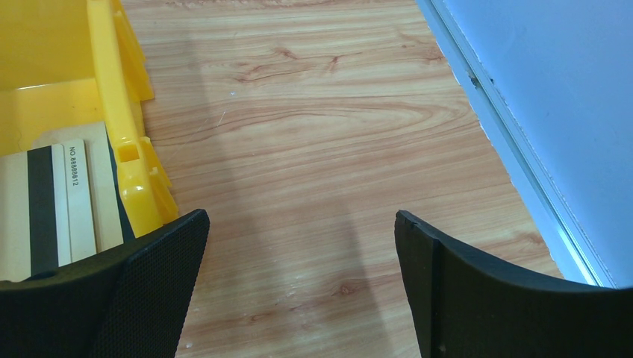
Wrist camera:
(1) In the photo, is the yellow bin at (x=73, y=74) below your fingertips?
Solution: No.
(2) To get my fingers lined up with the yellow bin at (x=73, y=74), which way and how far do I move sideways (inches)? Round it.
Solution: 6 in to the left.
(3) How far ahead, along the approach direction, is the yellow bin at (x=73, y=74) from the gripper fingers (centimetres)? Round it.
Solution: Approximately 11 cm.
